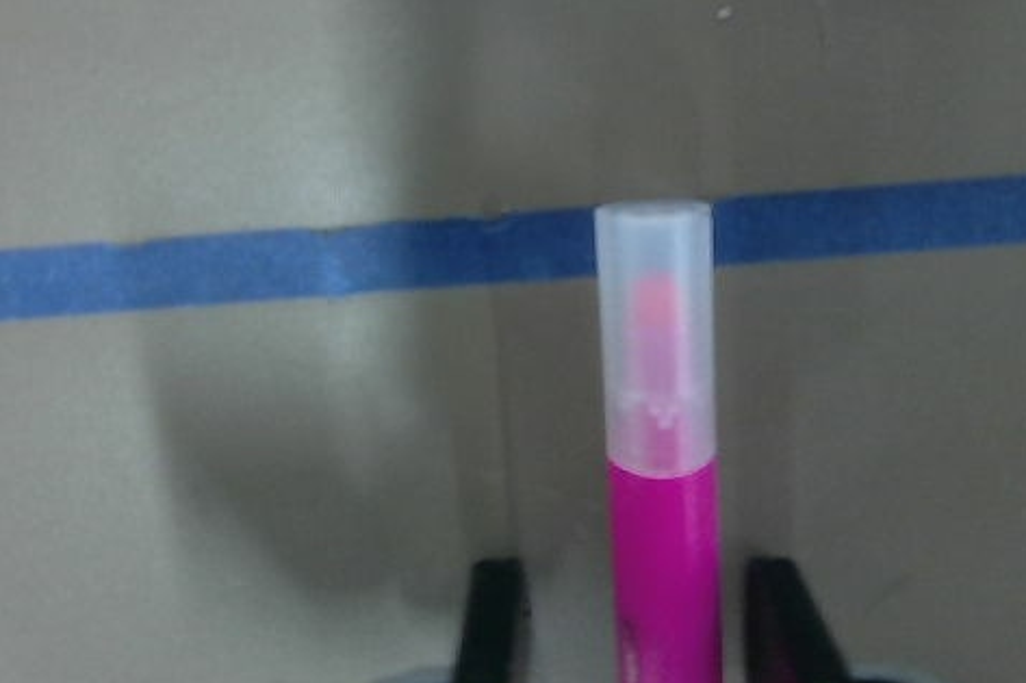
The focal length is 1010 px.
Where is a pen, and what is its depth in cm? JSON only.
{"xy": [651, 243], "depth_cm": 13.6}
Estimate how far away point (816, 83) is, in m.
0.14
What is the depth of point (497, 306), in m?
0.14
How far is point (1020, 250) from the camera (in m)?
0.15
